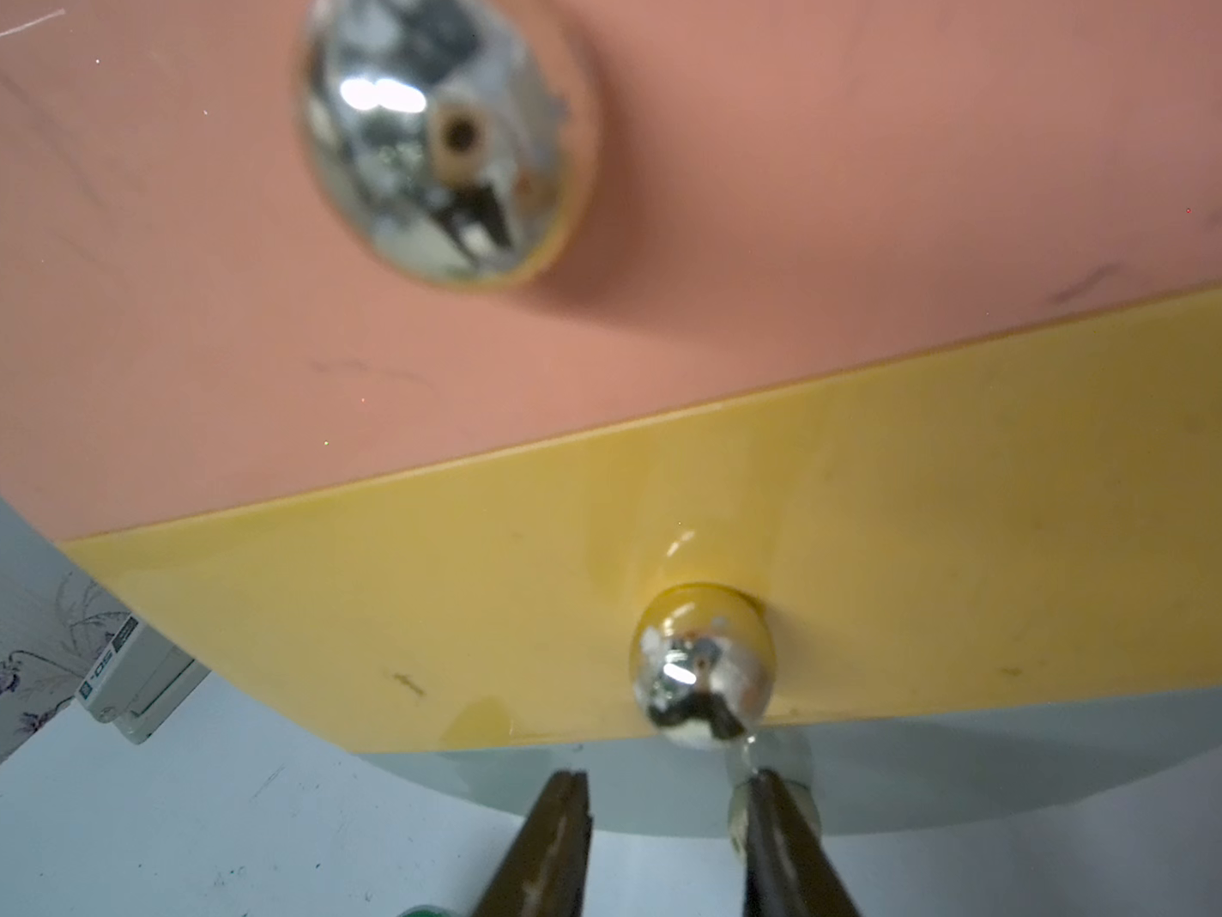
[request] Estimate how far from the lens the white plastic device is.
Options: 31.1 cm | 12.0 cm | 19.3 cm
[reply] 31.1 cm
